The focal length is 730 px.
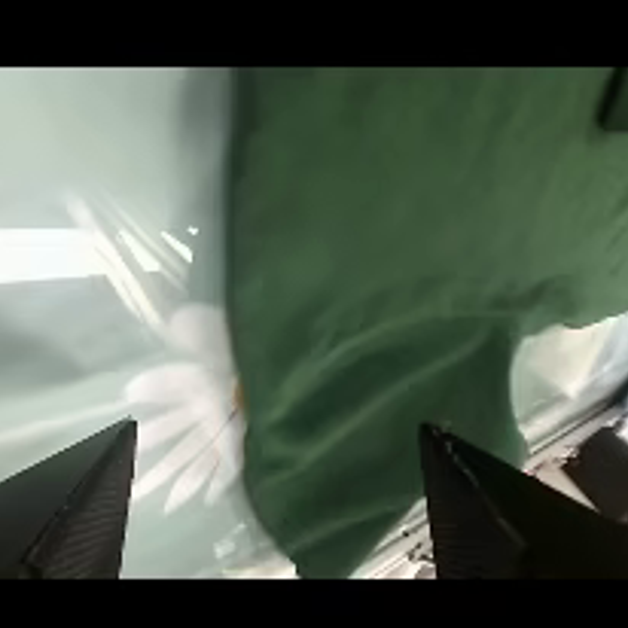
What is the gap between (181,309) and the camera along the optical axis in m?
0.181

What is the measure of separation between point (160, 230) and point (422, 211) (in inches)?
4.03

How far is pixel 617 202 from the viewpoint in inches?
14.25

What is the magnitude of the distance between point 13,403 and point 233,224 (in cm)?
6.5

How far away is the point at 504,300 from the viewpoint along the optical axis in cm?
33.6

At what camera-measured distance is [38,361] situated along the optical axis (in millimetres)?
158

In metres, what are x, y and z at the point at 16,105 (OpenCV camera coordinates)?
(-0.049, -0.034, 0.120)

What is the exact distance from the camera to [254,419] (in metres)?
0.236

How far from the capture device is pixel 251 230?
0.181 meters

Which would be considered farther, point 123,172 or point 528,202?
point 528,202

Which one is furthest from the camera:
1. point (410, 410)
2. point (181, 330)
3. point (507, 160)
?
point (410, 410)

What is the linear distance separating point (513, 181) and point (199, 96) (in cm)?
15.5

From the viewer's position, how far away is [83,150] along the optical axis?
0.440 feet

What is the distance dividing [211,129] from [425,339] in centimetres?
16.7

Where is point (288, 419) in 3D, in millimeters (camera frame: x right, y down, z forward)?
(-9, 36, 251)

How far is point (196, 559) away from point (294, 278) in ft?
0.433

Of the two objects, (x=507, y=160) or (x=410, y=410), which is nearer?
(x=507, y=160)

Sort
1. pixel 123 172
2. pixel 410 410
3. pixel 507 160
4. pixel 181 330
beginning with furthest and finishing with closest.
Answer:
1. pixel 410 410
2. pixel 507 160
3. pixel 181 330
4. pixel 123 172

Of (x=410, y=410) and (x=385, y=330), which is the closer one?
(x=385, y=330)

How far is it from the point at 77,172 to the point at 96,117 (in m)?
0.011

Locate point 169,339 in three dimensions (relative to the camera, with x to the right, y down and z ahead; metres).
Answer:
(-0.037, 0.007, 0.185)

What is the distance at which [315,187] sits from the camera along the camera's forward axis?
189 mm

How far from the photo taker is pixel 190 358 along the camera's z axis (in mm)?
196
